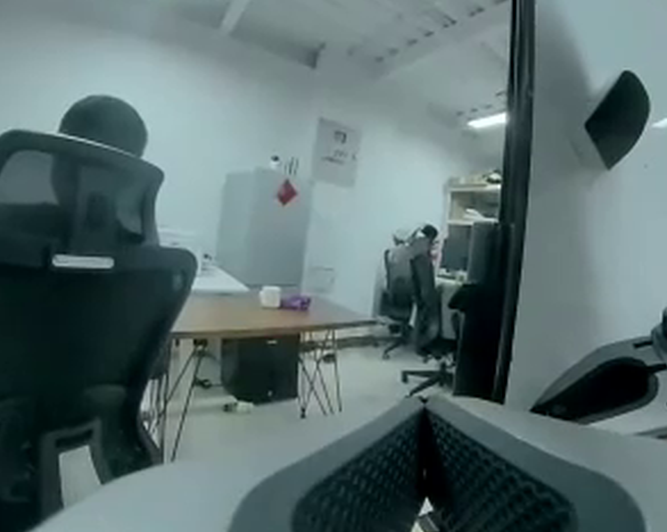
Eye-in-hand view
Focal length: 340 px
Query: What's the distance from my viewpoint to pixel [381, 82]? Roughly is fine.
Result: 334 cm.
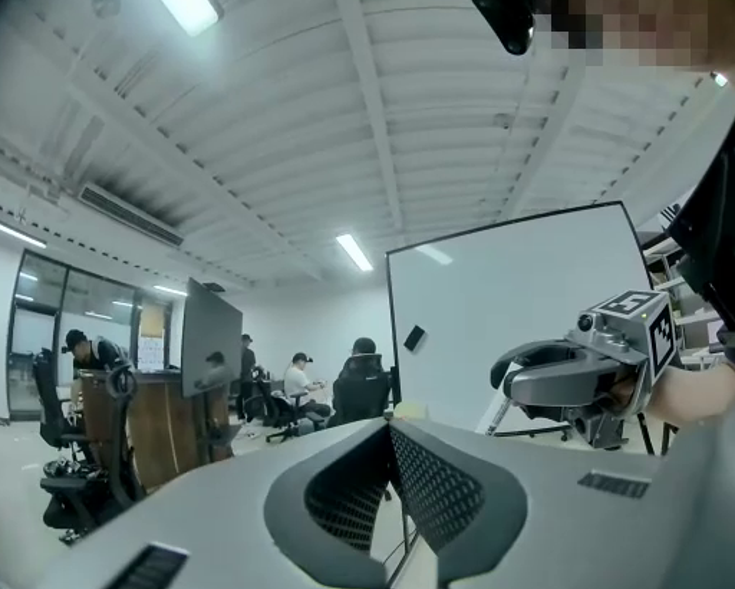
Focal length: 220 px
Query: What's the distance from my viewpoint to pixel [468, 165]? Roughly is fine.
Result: 197 cm.
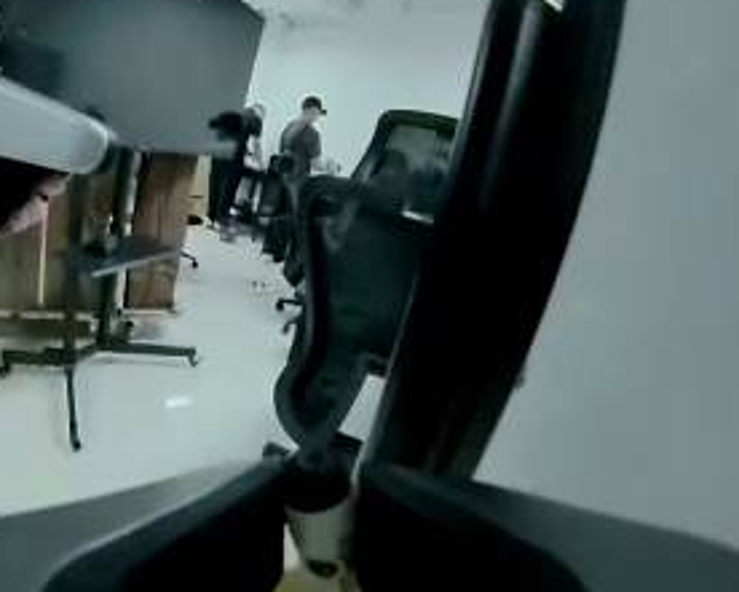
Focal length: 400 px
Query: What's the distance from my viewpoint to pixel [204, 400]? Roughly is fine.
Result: 170 cm.
